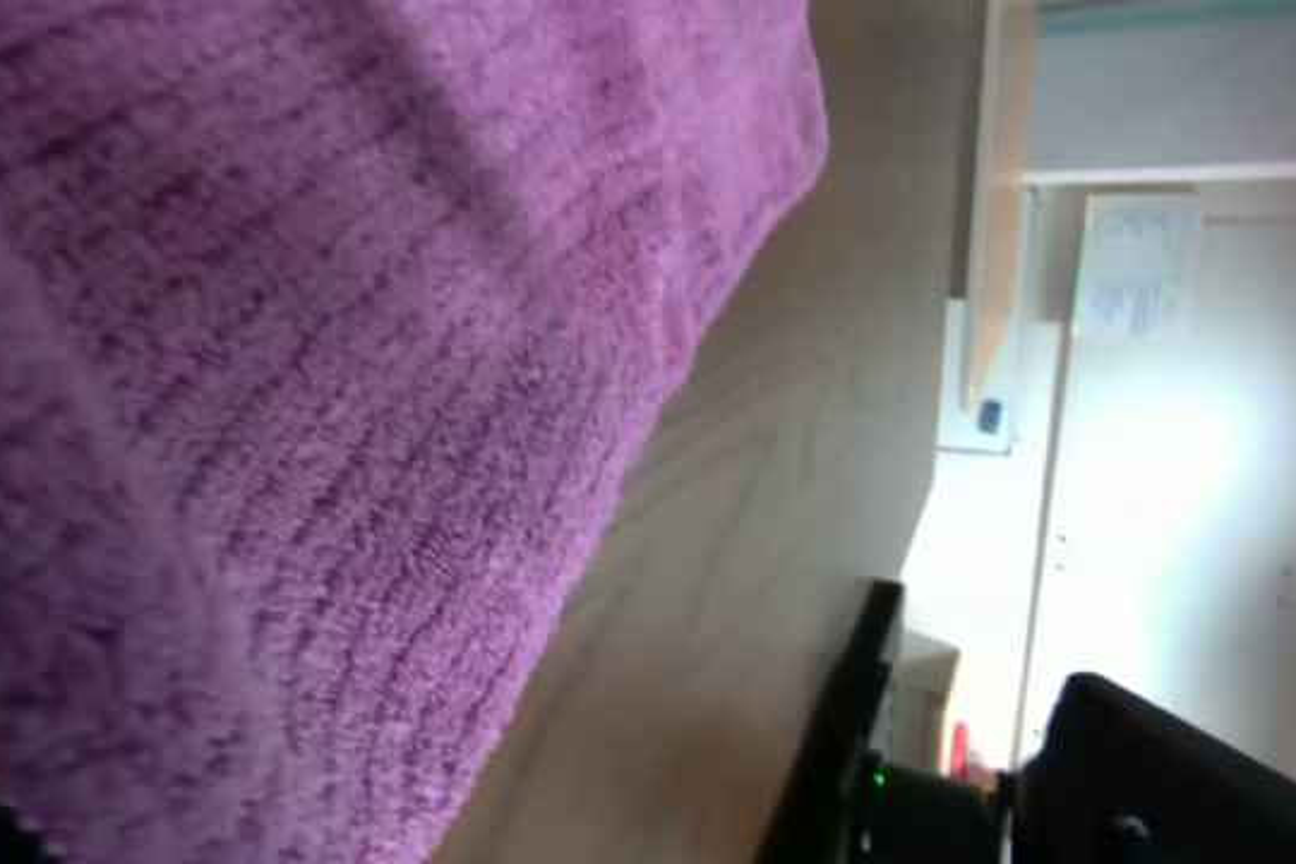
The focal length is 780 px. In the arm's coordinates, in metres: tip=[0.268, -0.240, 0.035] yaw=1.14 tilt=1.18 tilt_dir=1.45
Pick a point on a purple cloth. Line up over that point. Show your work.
Purple cloth: pixel (330, 241)
Spot straight below the gripper: (392, 646)
Gap right in the image ≈ -0.004 m
Gap up in the image ≈ 0.057 m
Image right, in the arm's axes = (cos(yaw), sin(yaw)) = (cos(1.14), sin(1.14)) = (0.418, 0.909)
Image up, in the arm's axes = (-sin(yaw), cos(yaw)) = (-0.909, 0.418)
Move = gap right × image right + gap up × image up = -0.004 × (0.418, 0.909) + 0.057 × (-0.909, 0.418) = (-0.053, 0.020) m
Goal = tip + move = (0.268, -0.240) + (-0.053, 0.020) = (0.215, -0.220) m
Distance to move = √((-0.053)² + 0.020²) = 0.057 m
Lined up before moving (within 0.02 m)? 0.057 ≥ 0.02, so no
